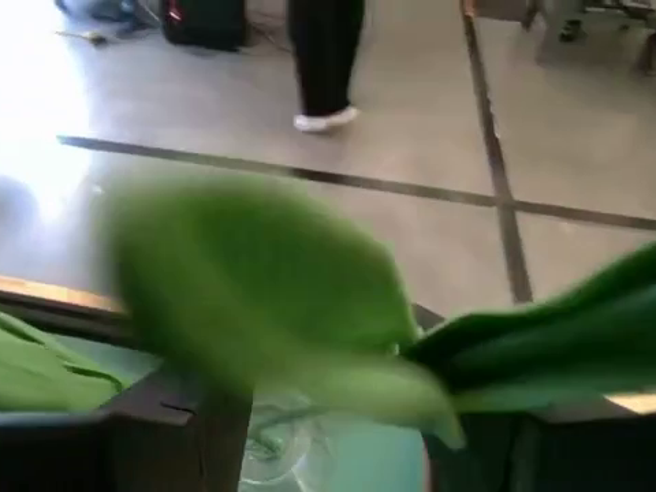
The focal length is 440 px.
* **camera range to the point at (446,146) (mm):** 2219
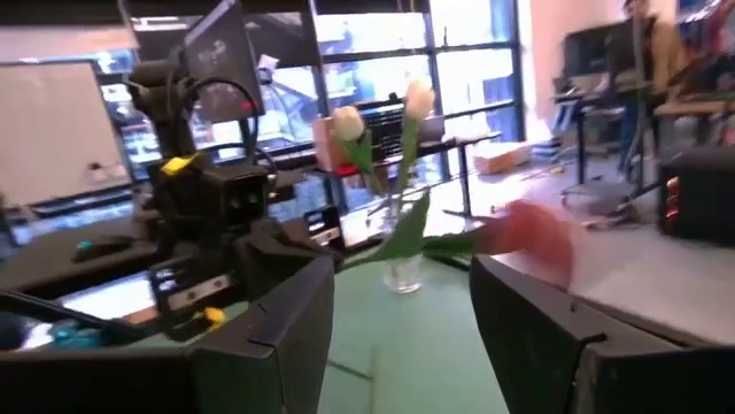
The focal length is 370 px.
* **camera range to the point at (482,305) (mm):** 96
